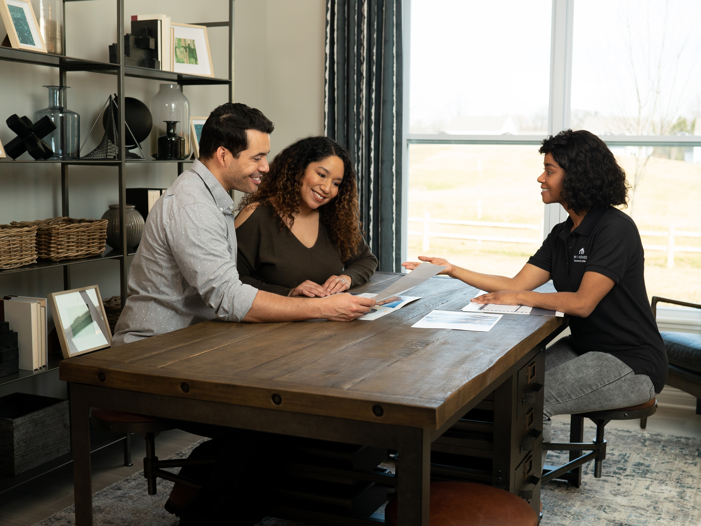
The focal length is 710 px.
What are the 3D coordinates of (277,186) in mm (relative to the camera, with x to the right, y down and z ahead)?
(-277, -290, 2722)

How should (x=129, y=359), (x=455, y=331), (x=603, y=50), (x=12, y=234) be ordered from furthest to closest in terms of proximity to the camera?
(x=603, y=50) > (x=12, y=234) > (x=455, y=331) > (x=129, y=359)

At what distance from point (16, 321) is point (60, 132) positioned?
2.52ft

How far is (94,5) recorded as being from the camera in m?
3.38

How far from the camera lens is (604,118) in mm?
4115

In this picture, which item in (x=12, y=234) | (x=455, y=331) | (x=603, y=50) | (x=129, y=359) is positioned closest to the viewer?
(x=129, y=359)

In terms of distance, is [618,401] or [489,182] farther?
[489,182]

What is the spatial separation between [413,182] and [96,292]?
7.58ft

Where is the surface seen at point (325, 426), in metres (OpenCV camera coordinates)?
(-0.05, 0.32, 1.41)

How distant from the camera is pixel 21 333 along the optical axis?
9.06 feet

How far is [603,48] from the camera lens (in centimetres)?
408

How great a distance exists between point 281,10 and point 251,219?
2.59 m

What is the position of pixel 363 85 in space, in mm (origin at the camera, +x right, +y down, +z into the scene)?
(85, -1118, 4481)

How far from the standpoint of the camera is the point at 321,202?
107 inches

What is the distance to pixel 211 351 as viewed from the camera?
174cm

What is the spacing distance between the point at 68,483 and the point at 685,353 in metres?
2.76

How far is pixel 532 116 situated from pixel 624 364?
230 centimetres

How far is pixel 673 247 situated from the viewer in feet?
13.5

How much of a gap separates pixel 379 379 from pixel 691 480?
203 cm

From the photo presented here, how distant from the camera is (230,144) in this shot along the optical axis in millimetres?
2238

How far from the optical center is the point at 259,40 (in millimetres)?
4762

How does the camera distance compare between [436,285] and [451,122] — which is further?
[451,122]

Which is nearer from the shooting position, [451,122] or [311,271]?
[311,271]
